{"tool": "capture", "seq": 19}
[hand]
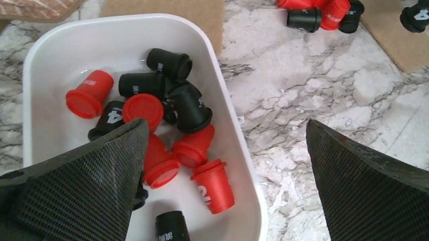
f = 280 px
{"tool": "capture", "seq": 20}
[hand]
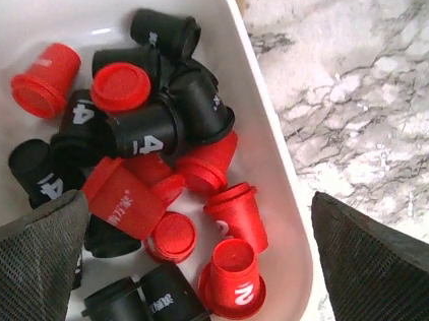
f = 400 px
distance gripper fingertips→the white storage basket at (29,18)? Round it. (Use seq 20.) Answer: 0.18 meters
